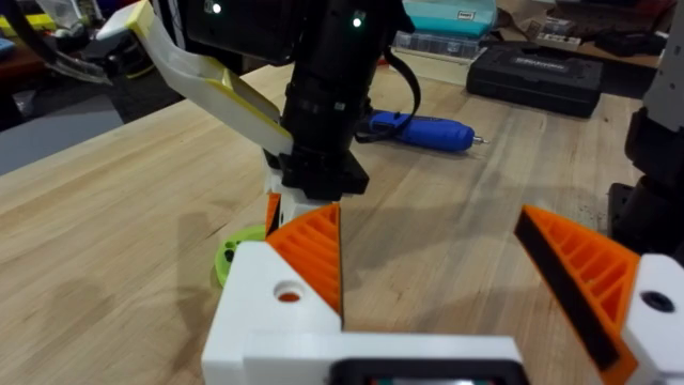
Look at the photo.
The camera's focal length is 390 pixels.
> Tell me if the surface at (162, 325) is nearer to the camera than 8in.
No.
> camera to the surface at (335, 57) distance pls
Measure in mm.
251mm from the camera.
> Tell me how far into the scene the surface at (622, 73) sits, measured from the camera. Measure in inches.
About 46.0in.
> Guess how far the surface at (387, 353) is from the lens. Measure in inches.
It's about 3.3in away.
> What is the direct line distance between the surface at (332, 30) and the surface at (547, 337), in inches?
approx 11.8in
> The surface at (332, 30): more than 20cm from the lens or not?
Yes.
